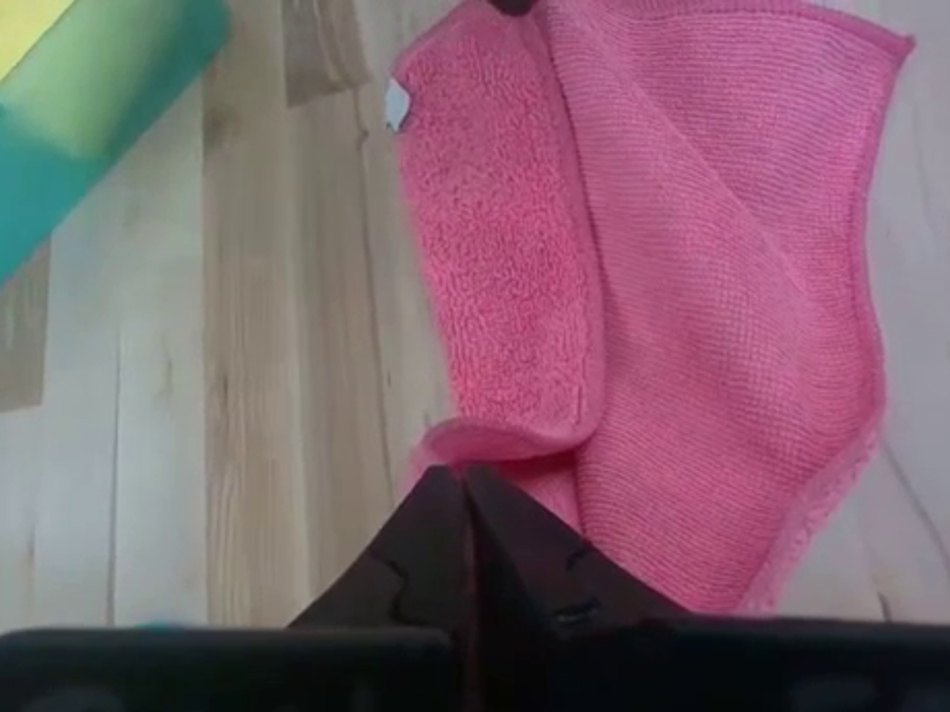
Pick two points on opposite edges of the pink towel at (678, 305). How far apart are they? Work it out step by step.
Real size ≈ 13.0 cm
Edge pixels: (434, 305), (870, 305)
Apparent size = 870 − 434 = 436 px
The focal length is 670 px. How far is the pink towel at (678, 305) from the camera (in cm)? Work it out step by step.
Distance from the camera = focal length × real size / apparent size = 670 × 13.0 / 436 = 20.0 cm
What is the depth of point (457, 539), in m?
0.079
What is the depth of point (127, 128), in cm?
31.7
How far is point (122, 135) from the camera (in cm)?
31.8
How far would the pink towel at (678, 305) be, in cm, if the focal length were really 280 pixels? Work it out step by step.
Distance from the camera = focal length × real size / apparent size = 280 × 13.0 / 436 = 8.3 cm
